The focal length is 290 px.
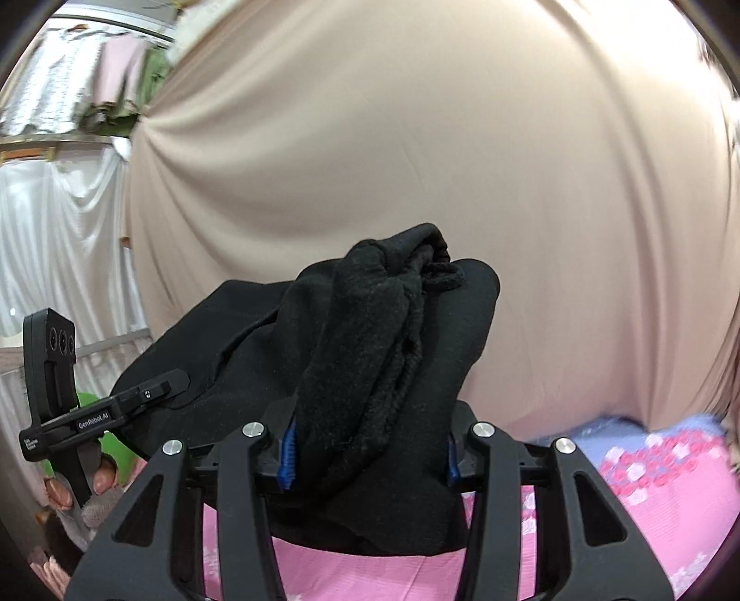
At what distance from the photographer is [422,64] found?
0.981ft

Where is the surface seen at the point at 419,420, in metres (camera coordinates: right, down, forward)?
(0.017, 0.040, 0.089)

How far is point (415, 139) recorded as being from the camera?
34.6 centimetres

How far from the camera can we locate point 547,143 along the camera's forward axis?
0.283 meters

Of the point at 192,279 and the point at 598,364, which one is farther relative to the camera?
the point at 192,279

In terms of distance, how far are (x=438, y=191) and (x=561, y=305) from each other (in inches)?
9.73

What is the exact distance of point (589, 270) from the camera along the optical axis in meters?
0.319

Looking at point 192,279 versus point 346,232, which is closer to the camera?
point 346,232

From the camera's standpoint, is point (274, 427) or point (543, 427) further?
point (543, 427)

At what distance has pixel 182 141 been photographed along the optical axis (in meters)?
0.473

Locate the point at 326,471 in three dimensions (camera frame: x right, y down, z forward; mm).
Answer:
(-15, 58, 84)

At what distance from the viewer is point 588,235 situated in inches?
11.91

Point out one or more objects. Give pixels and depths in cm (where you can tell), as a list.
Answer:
- pants (370, 333): 9.4 cm
- blue patterned band (648, 444)

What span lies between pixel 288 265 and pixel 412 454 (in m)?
0.437

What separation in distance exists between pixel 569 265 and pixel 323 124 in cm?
42.2

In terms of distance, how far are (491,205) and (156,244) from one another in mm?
789

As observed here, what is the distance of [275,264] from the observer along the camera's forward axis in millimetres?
483

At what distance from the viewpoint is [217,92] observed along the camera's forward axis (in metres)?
0.410
